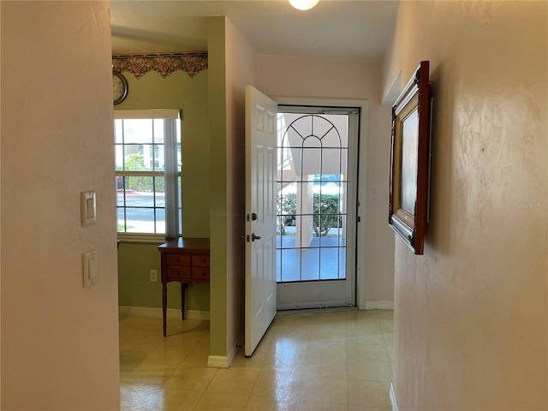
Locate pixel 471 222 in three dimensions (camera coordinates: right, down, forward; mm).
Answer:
(511, 43, 1092)

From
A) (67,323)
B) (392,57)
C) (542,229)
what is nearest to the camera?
(542,229)

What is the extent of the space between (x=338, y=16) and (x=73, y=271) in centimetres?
233

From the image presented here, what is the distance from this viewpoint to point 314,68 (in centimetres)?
379

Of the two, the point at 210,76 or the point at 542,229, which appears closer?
the point at 542,229

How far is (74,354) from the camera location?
3.88 feet

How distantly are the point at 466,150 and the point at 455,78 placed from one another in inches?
10.2

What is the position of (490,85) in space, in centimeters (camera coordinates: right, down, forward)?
(51, -28, 99)

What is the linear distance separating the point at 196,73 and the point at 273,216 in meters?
1.40

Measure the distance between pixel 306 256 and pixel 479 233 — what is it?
3.09 m

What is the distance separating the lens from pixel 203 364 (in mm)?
2975

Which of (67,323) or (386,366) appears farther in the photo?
(386,366)

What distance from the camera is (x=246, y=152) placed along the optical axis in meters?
2.93

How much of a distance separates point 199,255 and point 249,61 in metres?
1.64

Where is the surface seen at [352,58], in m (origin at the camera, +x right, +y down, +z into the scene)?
(0.69, -1.30, 3.74)

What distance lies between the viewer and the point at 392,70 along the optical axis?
9.82 feet

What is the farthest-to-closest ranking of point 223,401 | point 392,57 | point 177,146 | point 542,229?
point 177,146
point 392,57
point 223,401
point 542,229

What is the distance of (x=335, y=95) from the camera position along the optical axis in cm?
383

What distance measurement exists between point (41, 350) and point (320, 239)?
3.23 m

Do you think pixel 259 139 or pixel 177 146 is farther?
pixel 177 146

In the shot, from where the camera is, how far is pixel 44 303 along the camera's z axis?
1.04 meters

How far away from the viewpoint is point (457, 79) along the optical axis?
125 centimetres

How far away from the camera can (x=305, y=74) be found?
378cm
